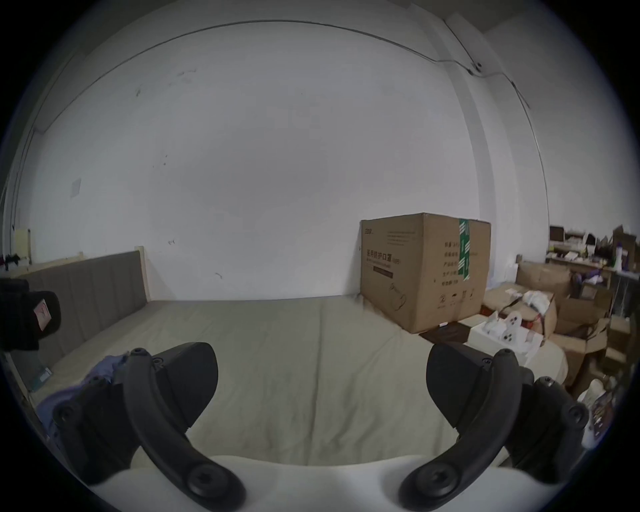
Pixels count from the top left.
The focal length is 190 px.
What's the distance to point column 224, row 131 from the camera position? Measure in metres. Tell me briefly.
Approximately 0.966 m.
Which lies at the greater depth: point column 226, row 143 or point column 420, row 375? Answer in a sentence.
Point column 226, row 143 is farther.
Is point column 430, row 250 nearer the camera than point column 211, row 105, or is it the reverse? Tell me briefly.
Should be point column 430, row 250.
Tell me the distance between the camera and point column 252, row 281. Measure in metres. Answer in a sentence.
It's roughly 1.127 m from the lens.
How far does point column 357, row 301 lie from the point of view of this shot? Measure in metres. Answer in a sentence.
The camera is 1.093 m from point column 357, row 301.
